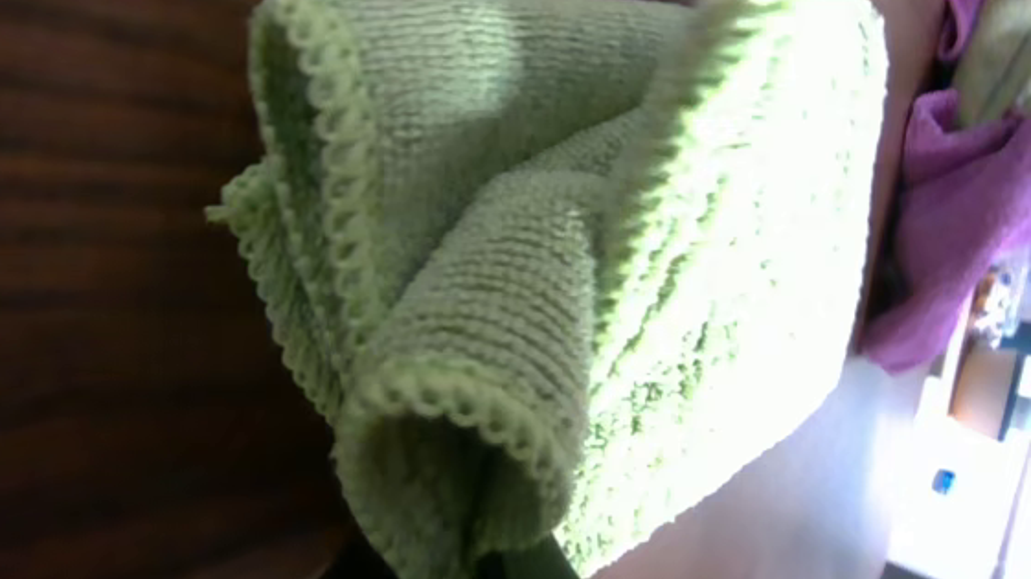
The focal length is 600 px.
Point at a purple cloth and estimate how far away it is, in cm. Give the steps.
Location: (963, 166)
Edge pixels: (932, 357), (981, 125)
Span in pixels = sqrt((981 - 932)^2 + (357 - 125)^2) = 237 px
Actual span: about 14.0 cm
Distance = focal length * actual span / span in pixels = 600 * 14.0 / 237 = 35.4 cm
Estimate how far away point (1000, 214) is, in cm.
32.3
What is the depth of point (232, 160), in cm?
6.9
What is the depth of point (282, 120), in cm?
6.5
